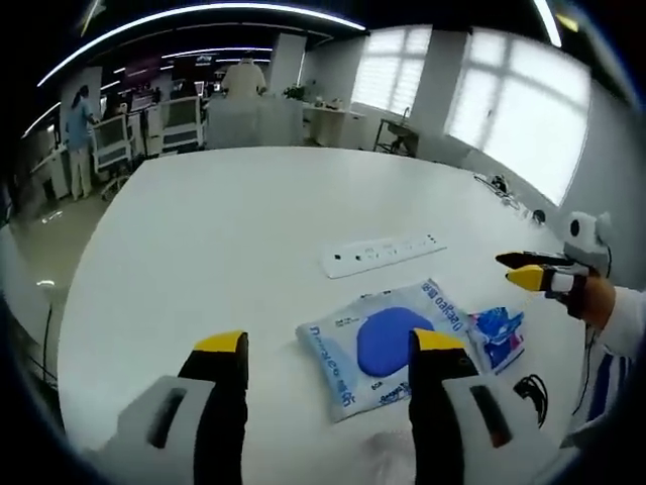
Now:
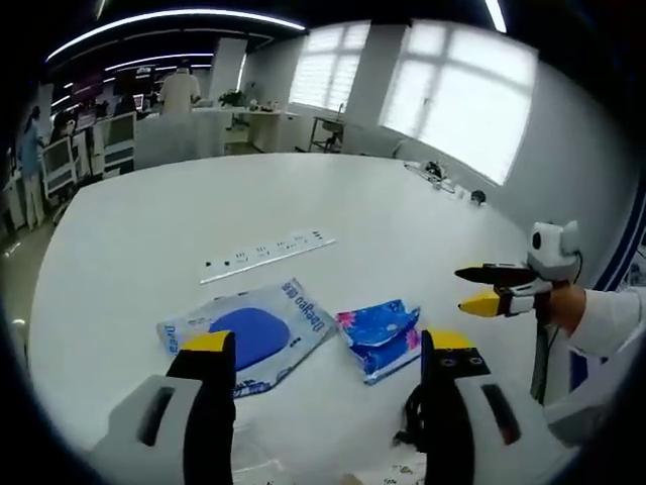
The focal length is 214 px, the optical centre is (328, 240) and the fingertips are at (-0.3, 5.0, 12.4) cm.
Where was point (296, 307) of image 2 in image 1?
[436, 307]
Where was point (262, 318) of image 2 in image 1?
[411, 318]
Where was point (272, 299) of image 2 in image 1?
[414, 299]
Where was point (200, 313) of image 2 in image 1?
[347, 312]
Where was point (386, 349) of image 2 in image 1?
[500, 348]
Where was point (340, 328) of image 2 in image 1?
[473, 329]
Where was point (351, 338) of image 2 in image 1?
[488, 337]
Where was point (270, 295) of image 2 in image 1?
[411, 295]
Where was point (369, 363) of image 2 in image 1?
[493, 360]
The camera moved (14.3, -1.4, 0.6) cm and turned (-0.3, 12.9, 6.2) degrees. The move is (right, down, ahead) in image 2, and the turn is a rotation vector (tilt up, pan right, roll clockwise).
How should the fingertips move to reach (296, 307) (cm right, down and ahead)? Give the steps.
Match in image 1: (436, 307)
Lens distortion: too large to triangulate
Depth by eye ≈ 28.3 cm
Right of the camera ≈ -4.5 cm
Down from the camera ≈ 9.3 cm
From the fingertips = (right, down, depth) - fingertips = (-4.5, 9.3, 28.3) - (-0.3, 5.0, 12.4) = (-4.2, 4.3, 15.9) cm
Between the fingers? no
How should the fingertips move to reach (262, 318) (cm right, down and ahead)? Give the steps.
Match in image 1: (411, 318)
Lens distortion: too large to triangulate
Depth by eye ≈ 25.4 cm
Right of the camera ≈ -8.5 cm
Down from the camera ≈ 10.1 cm
From the fingertips = (right, down, depth) - fingertips = (-8.5, 10.1, 25.4) - (-0.3, 5.0, 12.4) = (-8.2, 5.1, 13.0) cm
Between the fingers? no
